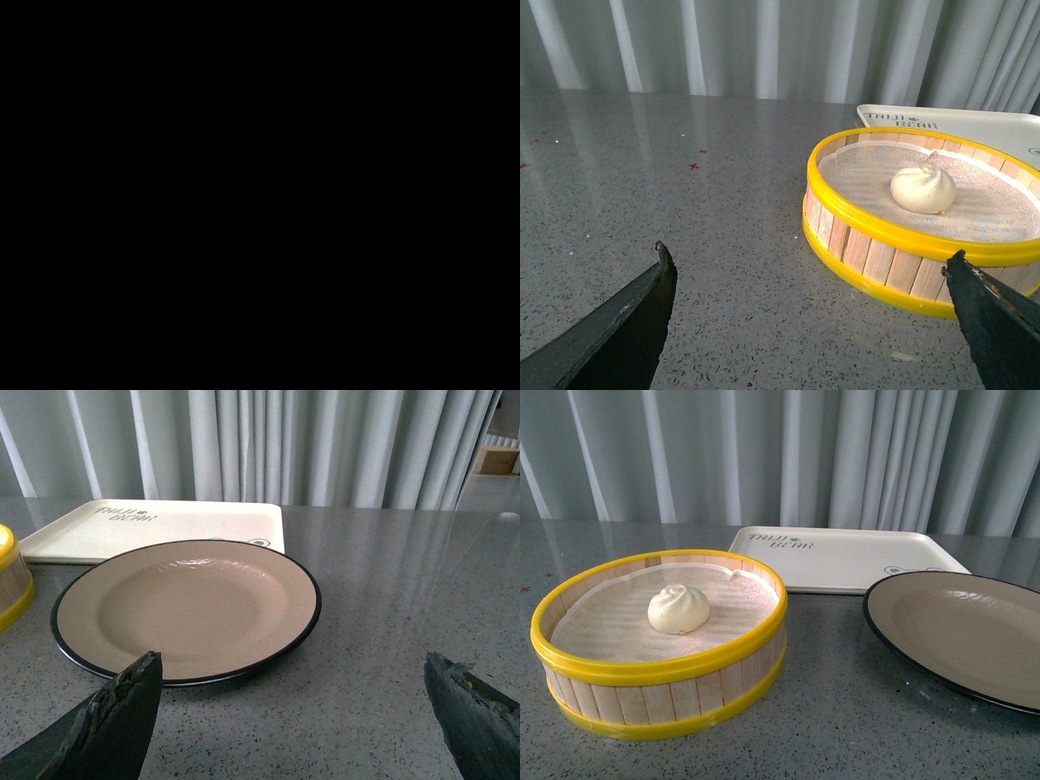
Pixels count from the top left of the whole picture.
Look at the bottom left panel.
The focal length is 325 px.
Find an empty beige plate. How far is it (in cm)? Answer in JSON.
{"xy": [195, 606], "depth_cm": 32.5}
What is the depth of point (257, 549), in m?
0.37
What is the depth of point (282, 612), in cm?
29.1
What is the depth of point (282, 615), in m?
0.28
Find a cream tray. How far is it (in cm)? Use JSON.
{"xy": [146, 528], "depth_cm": 56.3}
